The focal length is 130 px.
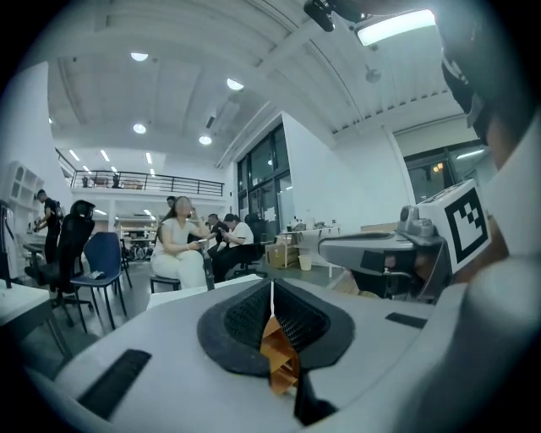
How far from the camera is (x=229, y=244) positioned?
1851 mm

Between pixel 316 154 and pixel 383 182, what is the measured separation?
148.8 centimetres

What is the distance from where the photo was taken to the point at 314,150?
263.1cm

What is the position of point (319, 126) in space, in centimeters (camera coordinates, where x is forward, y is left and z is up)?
(178.2, -81.0, 145.0)

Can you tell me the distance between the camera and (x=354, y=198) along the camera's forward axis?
2034 millimetres

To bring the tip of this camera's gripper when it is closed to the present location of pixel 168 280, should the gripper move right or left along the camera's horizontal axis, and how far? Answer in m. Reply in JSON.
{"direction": "left", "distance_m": 0.835}

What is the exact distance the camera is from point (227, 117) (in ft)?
13.048

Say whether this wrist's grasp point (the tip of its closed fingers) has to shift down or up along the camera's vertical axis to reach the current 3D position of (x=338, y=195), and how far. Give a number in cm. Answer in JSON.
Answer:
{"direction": "up", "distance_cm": 40.2}

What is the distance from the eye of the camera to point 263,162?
4655mm

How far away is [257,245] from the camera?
6.195 feet

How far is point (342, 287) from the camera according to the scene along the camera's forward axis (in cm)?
142.3

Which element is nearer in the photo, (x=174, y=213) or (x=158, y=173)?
(x=174, y=213)

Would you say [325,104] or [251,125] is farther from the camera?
[251,125]

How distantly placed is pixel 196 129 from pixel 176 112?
1.116 m

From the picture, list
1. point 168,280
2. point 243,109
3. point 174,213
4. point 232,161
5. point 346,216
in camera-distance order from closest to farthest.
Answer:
1. point 168,280
2. point 174,213
3. point 346,216
4. point 243,109
5. point 232,161

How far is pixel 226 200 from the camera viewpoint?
625.4 centimetres

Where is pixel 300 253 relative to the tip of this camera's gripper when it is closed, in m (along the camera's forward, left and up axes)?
(2.592, -0.645, -0.823)

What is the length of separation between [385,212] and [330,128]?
182.5 centimetres

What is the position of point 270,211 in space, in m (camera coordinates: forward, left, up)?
(4.223, 0.003, 0.067)

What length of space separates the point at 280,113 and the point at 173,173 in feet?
16.952

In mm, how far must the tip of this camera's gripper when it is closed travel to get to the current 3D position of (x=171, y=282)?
1170

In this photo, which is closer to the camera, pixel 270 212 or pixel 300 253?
pixel 300 253

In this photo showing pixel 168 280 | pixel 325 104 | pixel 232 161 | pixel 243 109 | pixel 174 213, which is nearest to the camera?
pixel 168 280

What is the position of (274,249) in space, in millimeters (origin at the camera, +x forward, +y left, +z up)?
(2522, -67, -718)

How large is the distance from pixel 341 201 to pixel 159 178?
267.75 inches

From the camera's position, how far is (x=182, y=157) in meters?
5.118

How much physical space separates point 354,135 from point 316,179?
118.0 centimetres
